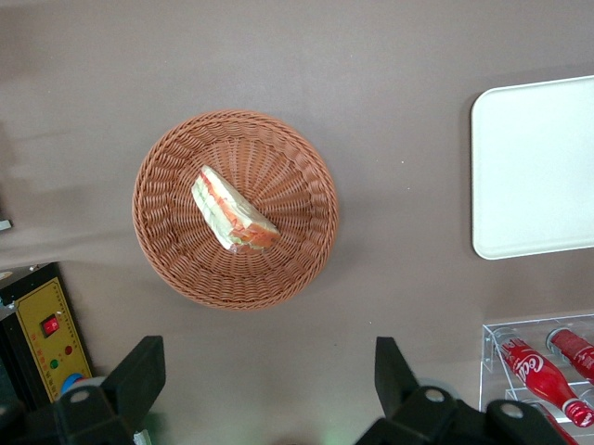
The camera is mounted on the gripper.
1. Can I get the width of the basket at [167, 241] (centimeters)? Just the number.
29.2
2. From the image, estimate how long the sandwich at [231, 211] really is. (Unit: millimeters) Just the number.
139
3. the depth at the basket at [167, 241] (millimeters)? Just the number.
553
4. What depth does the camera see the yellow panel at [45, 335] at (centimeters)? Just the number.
52.6
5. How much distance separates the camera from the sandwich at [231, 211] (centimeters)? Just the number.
45.8
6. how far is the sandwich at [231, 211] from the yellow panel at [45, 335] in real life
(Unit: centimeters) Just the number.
34.5
